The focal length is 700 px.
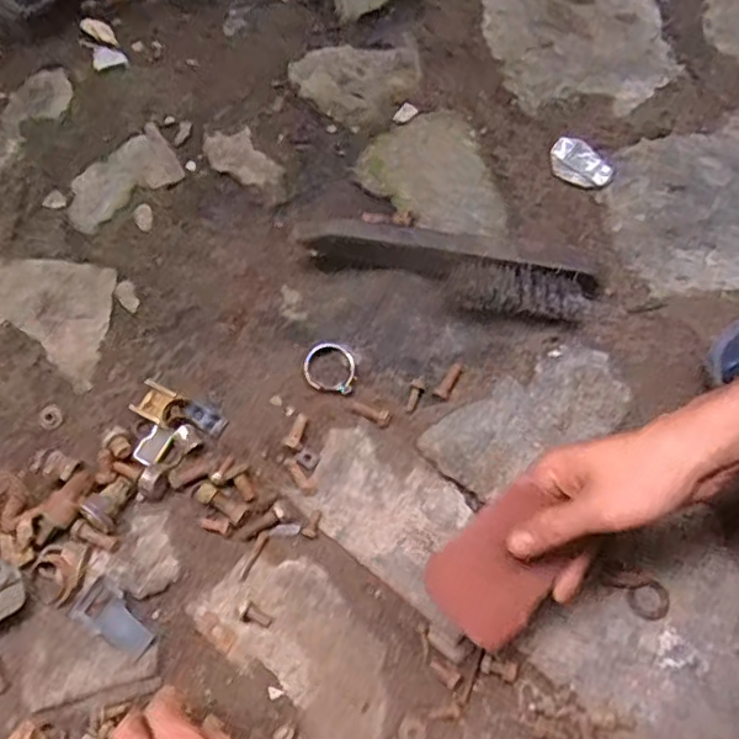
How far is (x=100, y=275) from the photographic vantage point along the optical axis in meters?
0.56

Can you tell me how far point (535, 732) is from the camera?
0.48 meters

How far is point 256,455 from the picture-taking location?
537 millimetres

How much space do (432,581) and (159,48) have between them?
53.2 cm

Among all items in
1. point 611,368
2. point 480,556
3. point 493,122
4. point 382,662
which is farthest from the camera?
point 493,122

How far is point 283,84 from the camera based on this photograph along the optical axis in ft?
2.05

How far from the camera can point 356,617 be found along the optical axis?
0.50 m

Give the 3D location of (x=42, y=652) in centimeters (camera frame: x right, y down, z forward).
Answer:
(-23.5, 20.3, 50.2)

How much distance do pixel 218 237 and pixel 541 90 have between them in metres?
0.31

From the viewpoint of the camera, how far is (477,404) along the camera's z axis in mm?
541

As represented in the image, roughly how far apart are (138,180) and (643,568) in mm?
506

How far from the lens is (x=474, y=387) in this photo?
54.4 centimetres

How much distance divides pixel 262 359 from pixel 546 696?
323mm

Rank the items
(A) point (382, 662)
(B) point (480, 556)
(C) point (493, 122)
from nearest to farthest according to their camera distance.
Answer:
(B) point (480, 556), (A) point (382, 662), (C) point (493, 122)

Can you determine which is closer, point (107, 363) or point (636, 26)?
point (107, 363)

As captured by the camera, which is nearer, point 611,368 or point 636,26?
point 611,368

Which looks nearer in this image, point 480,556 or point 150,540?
point 480,556

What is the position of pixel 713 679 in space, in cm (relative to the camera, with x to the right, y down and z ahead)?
(23.5, 21.1, 47.8)

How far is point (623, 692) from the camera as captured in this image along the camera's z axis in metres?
0.48

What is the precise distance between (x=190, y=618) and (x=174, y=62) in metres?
0.48

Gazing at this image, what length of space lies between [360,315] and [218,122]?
8.85 inches

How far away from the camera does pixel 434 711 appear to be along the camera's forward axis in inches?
19.37

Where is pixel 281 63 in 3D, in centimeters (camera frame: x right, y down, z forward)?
(-8.0, -27.9, 63.8)
